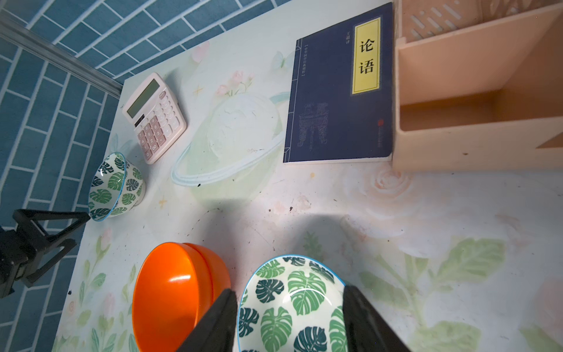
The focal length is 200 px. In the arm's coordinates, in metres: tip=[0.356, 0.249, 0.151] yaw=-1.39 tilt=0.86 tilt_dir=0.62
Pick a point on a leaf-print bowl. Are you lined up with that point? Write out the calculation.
Leaf-print bowl: at (290, 312)
Spot straight below the gripper: (330, 274)
Gap right in the image ≈ -0.059 m
Gap up in the image ≈ -0.044 m
Image right, in the arm's axes = (cos(yaw), sin(yaw)) = (cos(-1.39), sin(-1.39)) = (0.180, -0.984)
Image up, in the arm's axes = (-sin(yaw), cos(yaw)) = (0.984, 0.180)
Move = gap right × image right + gap up × image up = -0.059 × (0.180, -0.984) + (-0.044) × (0.984, 0.180) = (-0.054, 0.050) m
Goal = tip + move = (0.356, 0.249) + (-0.054, 0.050) = (0.302, 0.299) m
Distance to move = √((-0.054)² + 0.050²) = 0.074 m
Lined up (within 0.02 m)? 0.074 ≥ 0.02, so no
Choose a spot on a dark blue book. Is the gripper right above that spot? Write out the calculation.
Dark blue book: at (341, 100)
Spot straight below the gripper: (330, 274)
Gap right in the image ≈ 0.014 m
Gap up in the image ≈ 0.188 m
Image right, in the arm's axes = (cos(yaw), sin(yaw)) = (cos(-1.39), sin(-1.39)) = (0.180, -0.984)
Image up, in the arm's axes = (-sin(yaw), cos(yaw)) = (0.984, 0.180)
Move = gap right × image right + gap up × image up = 0.014 × (0.180, -0.984) + 0.188 × (0.984, 0.180) = (0.188, 0.020) m
Goal = tip + move = (0.356, 0.249) + (0.188, 0.020) = (0.544, 0.269) m
Distance to move = √(0.188² + 0.020²) = 0.189 m
Lined up (within 0.02 m)? 0.189 ≥ 0.02, so no
